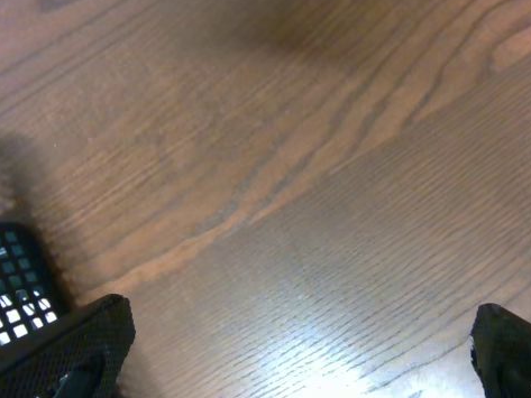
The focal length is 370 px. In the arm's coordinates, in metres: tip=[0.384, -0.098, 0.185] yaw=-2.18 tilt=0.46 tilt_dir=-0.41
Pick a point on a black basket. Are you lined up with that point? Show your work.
Black basket: pixel (0, 287)
Going straight down, the gripper lands at: (325, 243)
Error right in the picture ≈ -0.230 m
Error up in the picture ≈ -0.029 m
Picture right, in the arm's axes = (cos(yaw), sin(yaw)) = (cos(-2.18), sin(-2.18)) = (-0.572, -0.820)
Picture up, in the arm's axes = (-sin(yaw), cos(yaw)) = (0.820, -0.572)
Move = error right × picture right + error up × picture up = -0.230 × (-0.572, -0.820) + (-0.029) × (0.820, -0.572) = (0.108, 0.205) m
Goal = tip + move = (0.384, -0.098) + (0.108, 0.205) = (0.492, 0.107) m
Distance to move = √(0.108² + 0.205²) = 0.232 m
Lined up (within 0.02 m)? 0.232 ≥ 0.02, so no
